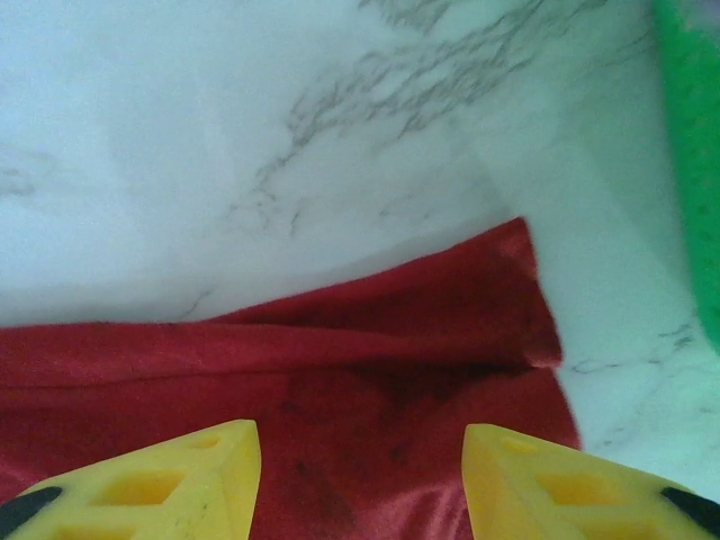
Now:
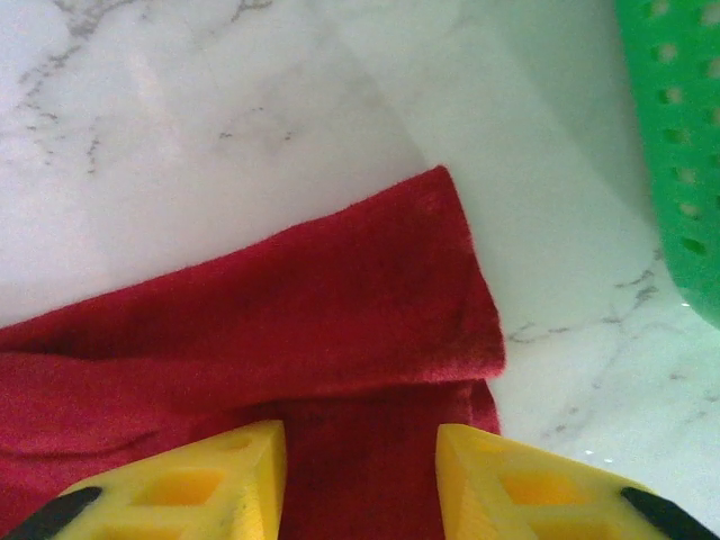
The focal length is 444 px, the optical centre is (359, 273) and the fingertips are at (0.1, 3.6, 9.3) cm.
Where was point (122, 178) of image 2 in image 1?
[310, 239]
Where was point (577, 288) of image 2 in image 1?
[628, 334]
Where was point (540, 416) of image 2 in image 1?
[592, 431]
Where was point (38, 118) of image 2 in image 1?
[264, 198]
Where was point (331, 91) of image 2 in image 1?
[460, 187]
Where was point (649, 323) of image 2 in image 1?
[684, 366]
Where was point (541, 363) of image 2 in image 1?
[596, 390]
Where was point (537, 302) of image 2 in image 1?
[595, 342]
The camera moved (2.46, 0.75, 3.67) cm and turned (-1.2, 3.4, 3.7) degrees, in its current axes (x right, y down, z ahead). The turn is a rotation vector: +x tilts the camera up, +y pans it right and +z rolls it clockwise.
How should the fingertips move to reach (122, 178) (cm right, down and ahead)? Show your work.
In image 1: (310, 239)
Lens distortion: small
Corrected for the turn = (310, 239) rotated by (1.2, -3.4, -3.7) degrees = (281, 233)
Disparity in x = 281 − 122 = 159 px
Pixels from centre = 281 − 359 = -78 px
Depth = (focal length × move right − pixels from centre × move ahead) ÷ disparity = (444 × 2.46 − (-78) × 3.67) ÷ 159 = (1092.24 − (-286.26)) ÷ 159 = 1378.5 ÷ 159 = 8.7 cm
Right of the camera = (x − centre x) × depth ÷ focal length = (122 − 359) × 8.7 ÷ 444 = -4.6 cm
Down from the camera = (y − centre y) × depth ÷ focal length = (178 − 273) × 8.7 ÷ 444 = -1.9 cm
From the fingertips = (right, down, depth) − fingertips = (-4.6, -1.9, 8.7) − (0.1, 3.6, 9.3) = (-4.7, -5.5, -0.6) cm
Between the fingers? no
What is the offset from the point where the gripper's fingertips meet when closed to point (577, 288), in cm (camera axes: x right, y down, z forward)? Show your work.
In image 1: (628, 334)
Lens distortion: small
Corrected for the turn = (628, 334) rotated by (1.2, -3.4, -3.7) degrees = (596, 307)
Disparity in x = 596 − 577 = 19 px
Pixels from centre = 596 − 359 = 237 px
Depth = (focal length × move right − pixels from centre × move ahead) ÷ disparity = (444 × 2.46 − 237 × 3.67) ÷ 19 = (1092.24 − 869.79) ÷ 19 = 222.45 ÷ 19 = 11.7 cm
Right of the camera = (x − centre x) × depth ÷ focal length = (577 − 359) × 11.7 ÷ 444 = 5.7 cm
Down from the camera = (y − centre y) × depth ÷ focal length = (288 − 273) × 11.7 ÷ 444 = 0.4 cm
From the fingertips = (right, down, depth) − fingertips = (5.7, 0.4, 11.7) − (0.1, 3.6, 9.3) = (5.6, -3.2, 2.4) cm
Between the fingers? no
